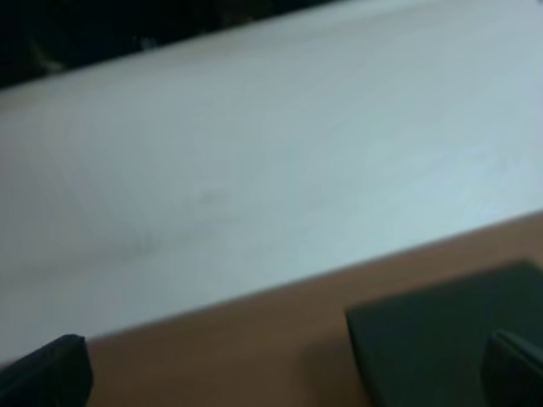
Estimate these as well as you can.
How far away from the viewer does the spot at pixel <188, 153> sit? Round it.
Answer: 60 centimeters
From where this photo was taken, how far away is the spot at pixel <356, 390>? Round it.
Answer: 42 centimeters
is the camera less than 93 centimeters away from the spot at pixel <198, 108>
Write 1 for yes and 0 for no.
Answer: 1
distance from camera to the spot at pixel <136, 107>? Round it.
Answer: 57 centimeters
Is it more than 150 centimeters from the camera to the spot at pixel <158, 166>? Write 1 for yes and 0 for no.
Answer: 0
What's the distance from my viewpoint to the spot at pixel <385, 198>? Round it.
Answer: 65 centimeters
